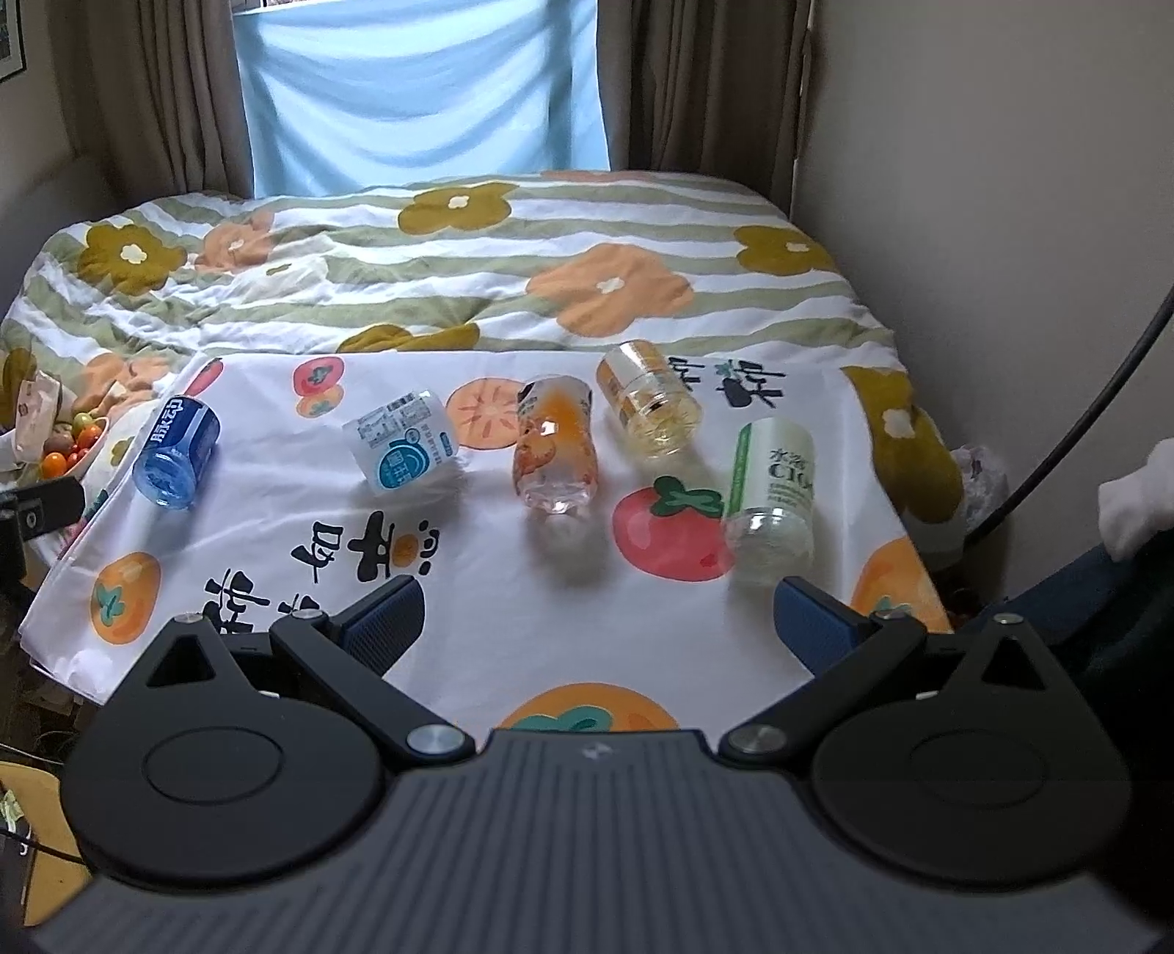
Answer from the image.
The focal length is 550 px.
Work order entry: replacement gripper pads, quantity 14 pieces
Tell me how wide the orange cup @ x=555, y=450 is. In centimeters, please. Answer: 5.3 cm
Give the true size of the green-labelled cup @ x=770, y=489 along its longest axis. In centimeters, please. Answer: 12.1 cm
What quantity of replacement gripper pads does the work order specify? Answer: The work order specifies 14 pieces.
For my depth test, please say which of the green-labelled cup @ x=770, y=489 and the object @ x=649, y=403 is the farther object. Answer: The object @ x=649, y=403
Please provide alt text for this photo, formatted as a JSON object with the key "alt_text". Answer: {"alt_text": "A robotic gripper faces five plastic containers lying on a white sheet printed with fruit, with a floral bed and a window behind."}
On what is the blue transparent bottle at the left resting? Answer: On the white fruit-patterned sheet
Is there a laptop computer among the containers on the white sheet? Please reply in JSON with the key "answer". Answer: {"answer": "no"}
